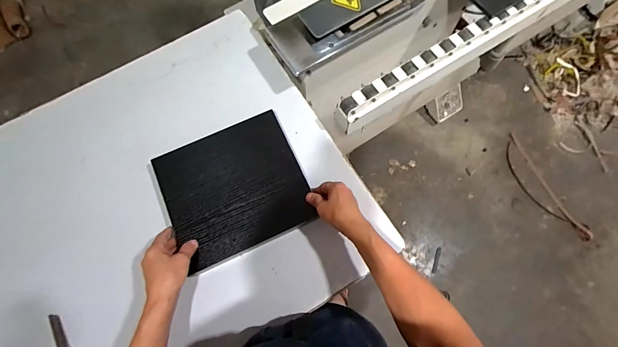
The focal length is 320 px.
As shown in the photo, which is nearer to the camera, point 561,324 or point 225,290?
point 225,290

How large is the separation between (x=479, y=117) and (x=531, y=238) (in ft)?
2.08

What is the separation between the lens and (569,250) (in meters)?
1.49

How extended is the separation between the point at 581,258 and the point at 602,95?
0.85m

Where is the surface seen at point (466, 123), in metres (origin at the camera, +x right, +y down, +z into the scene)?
(0.815, -0.257, 1.668)

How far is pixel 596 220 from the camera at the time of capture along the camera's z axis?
1590 millimetres

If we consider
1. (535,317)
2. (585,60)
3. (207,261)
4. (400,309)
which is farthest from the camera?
(585,60)

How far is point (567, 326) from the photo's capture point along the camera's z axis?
1408 millimetres

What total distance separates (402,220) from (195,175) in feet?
3.83

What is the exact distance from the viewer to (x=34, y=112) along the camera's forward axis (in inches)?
29.20

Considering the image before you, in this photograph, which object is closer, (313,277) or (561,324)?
(313,277)

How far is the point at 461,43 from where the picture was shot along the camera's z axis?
674 millimetres

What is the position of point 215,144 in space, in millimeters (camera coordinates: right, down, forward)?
(-193, -60, 665)

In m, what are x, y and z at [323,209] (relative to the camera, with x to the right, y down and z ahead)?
(0.025, 0.063, 0.564)

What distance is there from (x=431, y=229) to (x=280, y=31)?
120.4cm

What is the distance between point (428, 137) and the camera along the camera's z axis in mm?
1647

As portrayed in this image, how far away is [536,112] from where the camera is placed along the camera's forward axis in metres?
1.69

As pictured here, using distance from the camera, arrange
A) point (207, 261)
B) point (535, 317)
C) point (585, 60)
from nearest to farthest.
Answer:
point (207, 261) < point (535, 317) < point (585, 60)

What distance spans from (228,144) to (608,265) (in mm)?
1819

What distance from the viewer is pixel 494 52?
921 millimetres

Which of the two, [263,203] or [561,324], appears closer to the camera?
[263,203]

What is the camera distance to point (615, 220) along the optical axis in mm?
1558

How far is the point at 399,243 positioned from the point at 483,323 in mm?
1098
